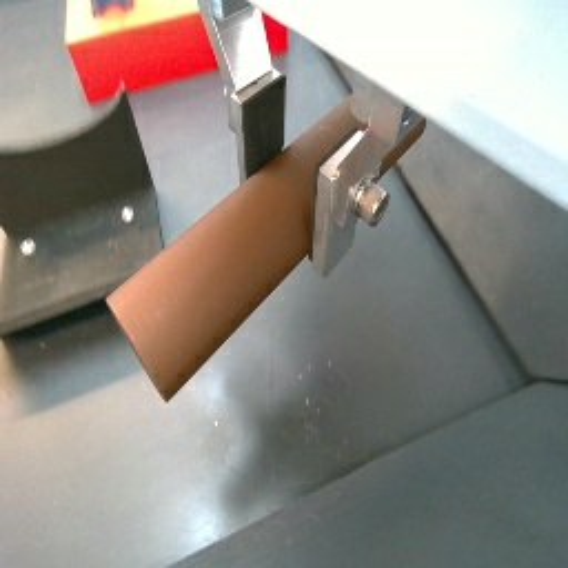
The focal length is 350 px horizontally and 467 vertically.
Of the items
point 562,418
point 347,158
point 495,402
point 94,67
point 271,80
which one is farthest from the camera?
point 94,67

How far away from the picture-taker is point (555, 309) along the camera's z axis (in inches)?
8.06

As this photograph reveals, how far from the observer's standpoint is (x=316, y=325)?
241mm

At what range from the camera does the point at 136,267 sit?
25.9 centimetres

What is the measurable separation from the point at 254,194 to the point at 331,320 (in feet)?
0.43

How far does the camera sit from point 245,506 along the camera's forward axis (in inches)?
7.50

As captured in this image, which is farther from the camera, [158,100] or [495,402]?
[158,100]

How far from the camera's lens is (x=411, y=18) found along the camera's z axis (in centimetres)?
6.4

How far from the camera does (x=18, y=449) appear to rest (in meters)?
0.21

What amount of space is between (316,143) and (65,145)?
0.678ft

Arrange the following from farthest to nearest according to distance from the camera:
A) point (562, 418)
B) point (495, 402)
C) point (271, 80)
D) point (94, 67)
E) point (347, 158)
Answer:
point (94, 67), point (495, 402), point (562, 418), point (271, 80), point (347, 158)

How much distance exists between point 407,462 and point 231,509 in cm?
9.7

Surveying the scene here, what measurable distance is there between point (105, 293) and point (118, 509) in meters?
0.09

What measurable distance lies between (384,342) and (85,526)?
19.6 cm

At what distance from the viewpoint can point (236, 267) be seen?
0.12 m

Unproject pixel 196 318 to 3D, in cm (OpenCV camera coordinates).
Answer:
(-2.6, 0.8, 11.0)

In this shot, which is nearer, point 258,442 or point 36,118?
point 258,442

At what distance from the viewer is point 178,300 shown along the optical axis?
0.11m

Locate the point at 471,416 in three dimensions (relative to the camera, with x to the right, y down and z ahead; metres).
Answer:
(0.113, 0.058, 0.200)

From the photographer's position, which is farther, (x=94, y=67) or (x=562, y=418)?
(x=94, y=67)

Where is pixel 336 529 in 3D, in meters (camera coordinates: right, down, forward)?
(0.028, 0.087, 0.162)

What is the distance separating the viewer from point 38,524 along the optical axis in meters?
0.19

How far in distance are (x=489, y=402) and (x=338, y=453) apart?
0.10 meters
